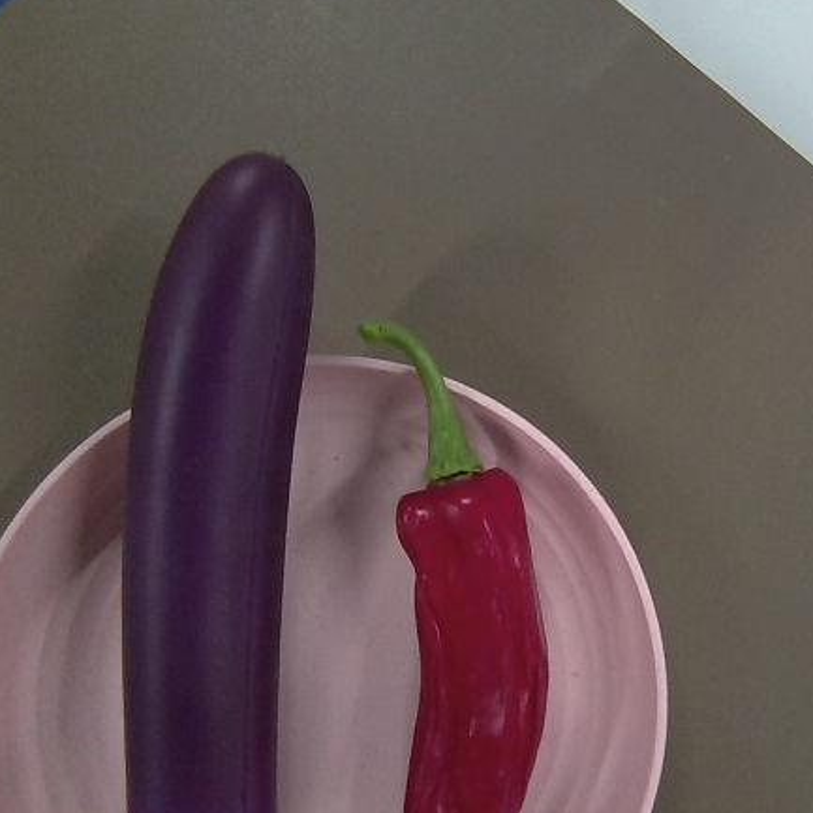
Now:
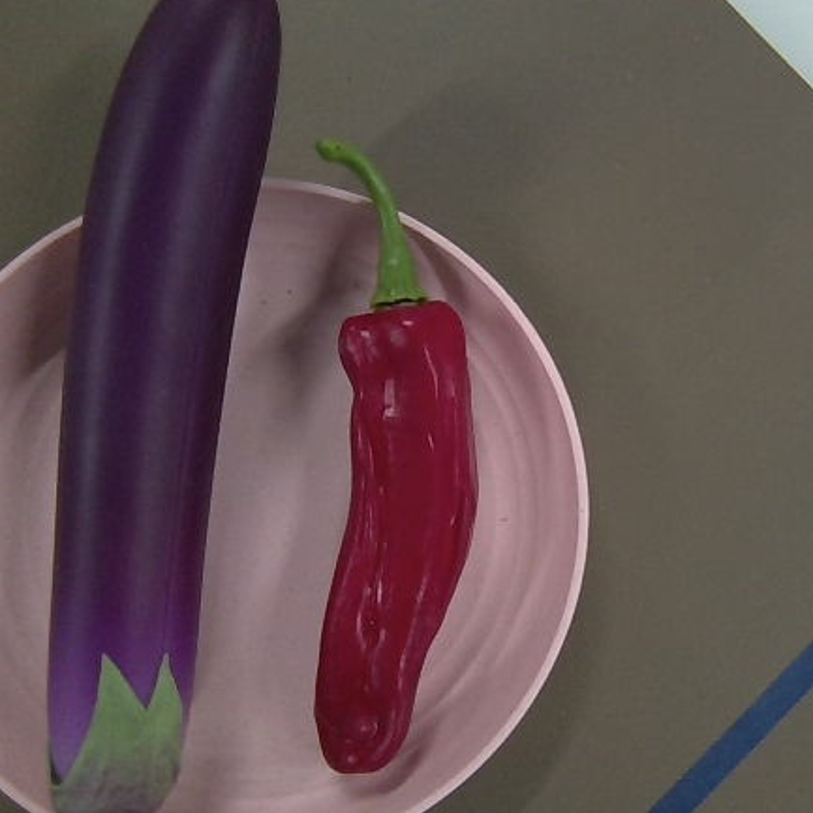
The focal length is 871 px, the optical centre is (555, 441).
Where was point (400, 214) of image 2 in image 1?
[446, 380]
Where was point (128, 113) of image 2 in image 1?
[168, 326]
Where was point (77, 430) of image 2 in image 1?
[141, 650]
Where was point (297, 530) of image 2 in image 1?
[365, 704]
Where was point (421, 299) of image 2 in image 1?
[476, 470]
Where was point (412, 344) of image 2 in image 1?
[471, 519]
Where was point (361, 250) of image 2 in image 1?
[406, 412]
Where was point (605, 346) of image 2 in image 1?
[661, 480]
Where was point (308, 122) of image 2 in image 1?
[340, 280]
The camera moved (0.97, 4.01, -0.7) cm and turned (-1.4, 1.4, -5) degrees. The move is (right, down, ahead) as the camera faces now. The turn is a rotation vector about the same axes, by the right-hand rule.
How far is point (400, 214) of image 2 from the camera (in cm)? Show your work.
Match in image 1: (446, 380)
Lens distortion: small
With the camera's turn undone = (446, 380) rotated by (1.4, -1.4, 5) degrees = (431, 348)
Disparity in y = 348 - 214 = 134 px
Pixels from centre = 348 - 441 = -93 px
Depth = (focal length * move down - pixels from centre * move ahead) / disparity = (871 * 4.01 - (-93) * (-0.7)) / 134 = (3492.71 - 65.1) / 134 = 3427.61 / 134 = 25.6 cm
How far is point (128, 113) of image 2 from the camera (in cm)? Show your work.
Match in image 1: (168, 326)
Lens distortion: small
With the camera's turn undone = (168, 326) rotated by (1.4, -1.4, 5) degrees = (153, 268)
Disparity in y = 268 - 113 = 155 px
Pixels from centre = 268 - 441 = -173 px
Depth = (focal length * move down - pixels from centre * move ahead) / disparity = (871 * 4.01 - (-173) * (-0.7)) / 155 = (3492.71 - 121.1) / 155 = 3371.61 / 155 = 21.8 cm
